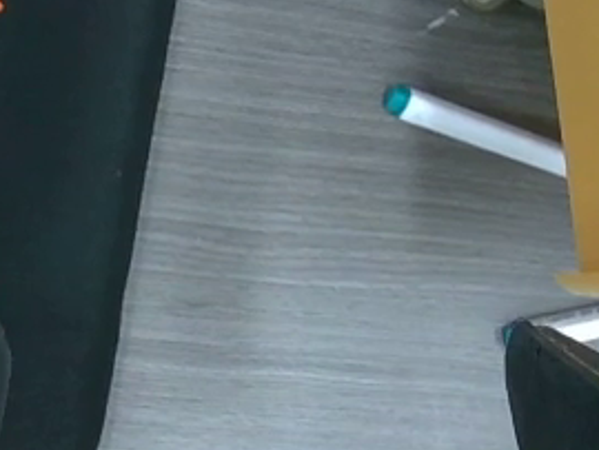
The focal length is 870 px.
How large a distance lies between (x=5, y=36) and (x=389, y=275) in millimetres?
172

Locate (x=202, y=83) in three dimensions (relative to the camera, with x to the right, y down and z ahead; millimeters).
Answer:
(-38, -55, 339)

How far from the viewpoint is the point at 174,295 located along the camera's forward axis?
0.330 metres

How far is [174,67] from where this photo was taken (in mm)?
337

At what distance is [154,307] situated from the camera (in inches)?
12.93

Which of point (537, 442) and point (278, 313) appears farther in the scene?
point (278, 313)

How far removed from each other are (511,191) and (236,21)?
0.435 ft

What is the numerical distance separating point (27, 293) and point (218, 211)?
7.8 cm

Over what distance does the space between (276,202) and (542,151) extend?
112mm

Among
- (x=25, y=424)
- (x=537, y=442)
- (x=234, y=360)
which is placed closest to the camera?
(x=537, y=442)

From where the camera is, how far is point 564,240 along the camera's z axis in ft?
1.210

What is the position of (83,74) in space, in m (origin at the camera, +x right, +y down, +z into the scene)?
(-0.080, -0.056, 0.320)

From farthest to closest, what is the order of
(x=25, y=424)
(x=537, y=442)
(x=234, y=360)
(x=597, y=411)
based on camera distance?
(x=234, y=360) > (x=25, y=424) > (x=537, y=442) > (x=597, y=411)

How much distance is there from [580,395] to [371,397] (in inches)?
9.18

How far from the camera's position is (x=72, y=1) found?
322 mm

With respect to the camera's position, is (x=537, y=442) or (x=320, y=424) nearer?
(x=537, y=442)

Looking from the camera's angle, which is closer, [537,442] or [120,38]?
[537,442]

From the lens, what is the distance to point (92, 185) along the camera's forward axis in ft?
1.041

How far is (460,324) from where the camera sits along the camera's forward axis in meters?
0.356

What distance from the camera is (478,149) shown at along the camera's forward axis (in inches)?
14.28

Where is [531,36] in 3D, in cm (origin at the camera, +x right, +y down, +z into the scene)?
(9.8, -8.0, 37.2)

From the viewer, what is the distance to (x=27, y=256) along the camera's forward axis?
310 mm

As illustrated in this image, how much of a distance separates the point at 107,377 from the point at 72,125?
93 millimetres
